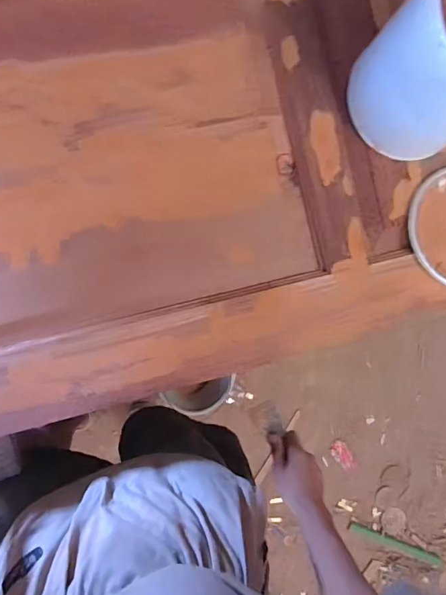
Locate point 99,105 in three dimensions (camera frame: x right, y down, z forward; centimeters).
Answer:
(-16.0, -24.4, 58.7)

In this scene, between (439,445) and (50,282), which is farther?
(439,445)

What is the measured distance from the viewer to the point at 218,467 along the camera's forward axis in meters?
0.62

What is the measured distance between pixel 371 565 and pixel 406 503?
265mm

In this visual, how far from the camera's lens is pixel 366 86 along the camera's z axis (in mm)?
595

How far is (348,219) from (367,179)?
6.9 cm

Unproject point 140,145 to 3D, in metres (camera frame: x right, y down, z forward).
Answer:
(-0.109, -0.197, 0.595)

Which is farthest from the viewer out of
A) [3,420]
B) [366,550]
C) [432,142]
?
[366,550]

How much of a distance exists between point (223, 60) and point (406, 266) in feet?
1.25

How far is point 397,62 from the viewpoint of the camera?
53.4 cm

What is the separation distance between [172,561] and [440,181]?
61.5cm

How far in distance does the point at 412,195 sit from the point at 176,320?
38.3cm

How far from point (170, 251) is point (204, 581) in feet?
1.29

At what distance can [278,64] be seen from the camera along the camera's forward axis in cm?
63.9

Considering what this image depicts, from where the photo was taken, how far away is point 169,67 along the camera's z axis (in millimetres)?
608

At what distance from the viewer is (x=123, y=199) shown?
0.59 metres

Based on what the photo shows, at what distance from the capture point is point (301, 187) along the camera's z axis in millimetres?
642

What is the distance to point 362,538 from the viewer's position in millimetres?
1588

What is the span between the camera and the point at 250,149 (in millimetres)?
623

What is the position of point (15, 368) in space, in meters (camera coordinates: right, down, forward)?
(-0.270, 0.093, 0.557)

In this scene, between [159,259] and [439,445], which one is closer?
[159,259]

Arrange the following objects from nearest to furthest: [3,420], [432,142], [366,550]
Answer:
[3,420] < [432,142] < [366,550]

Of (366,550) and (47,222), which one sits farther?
(366,550)
